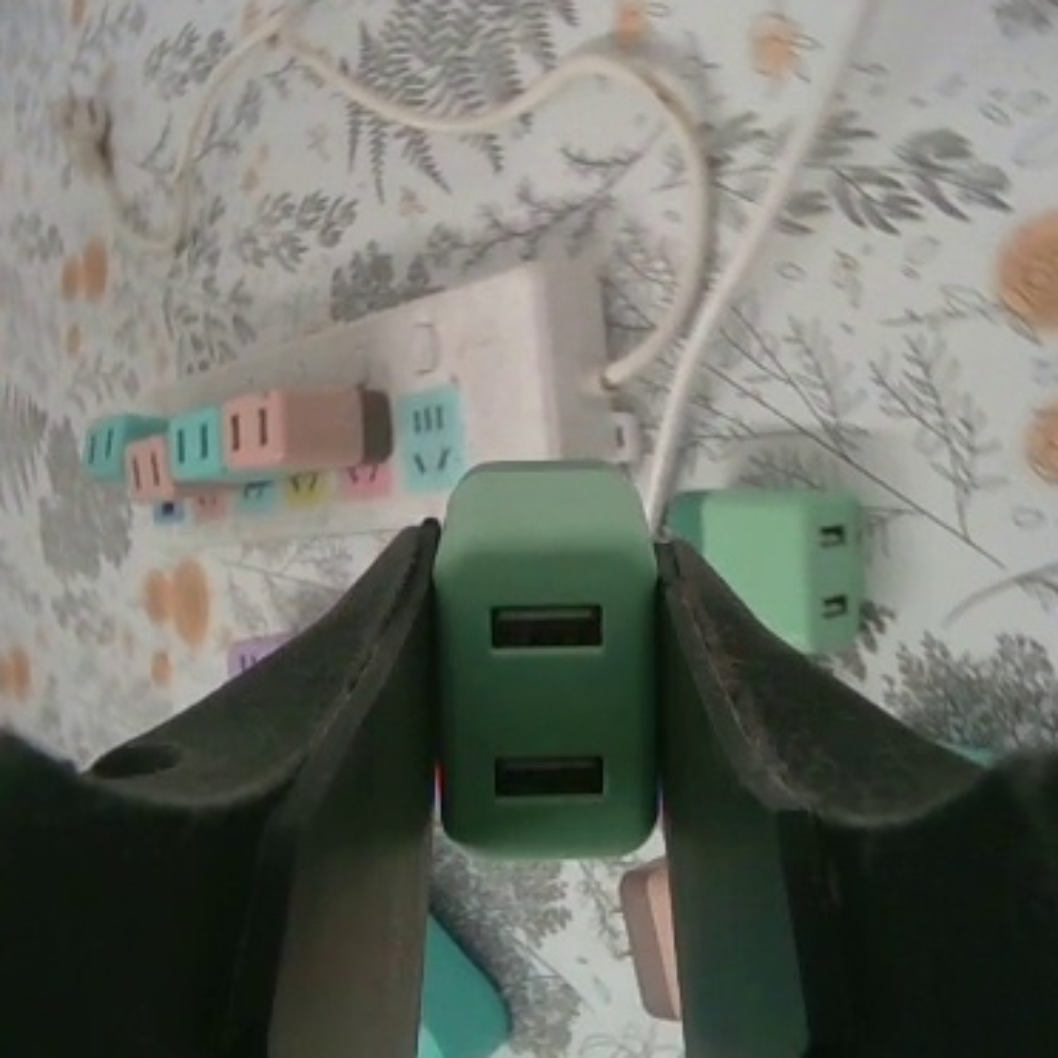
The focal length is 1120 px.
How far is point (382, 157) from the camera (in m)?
0.45
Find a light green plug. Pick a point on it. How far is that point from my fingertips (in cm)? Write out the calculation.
Where the fingertips would meet: pixel (552, 557), depth ~ 14.9 cm
Light green plug: pixel (544, 561), depth ~ 12.2 cm
Ahead = object depth - fingertip depth = 12.2 - 14.9 = -2.7 cm
Right of the fingertips ~ -0.1 cm
Down from the fingertips ~ -0.3 cm
Distance = sqrt(ahead**2 + right**2 + down**2) = sqrt((-2.7)**2 + (-0.1)**2 + (-0.3)**2) = 2.7 cm
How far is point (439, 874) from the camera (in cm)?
42.9
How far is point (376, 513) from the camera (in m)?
0.40
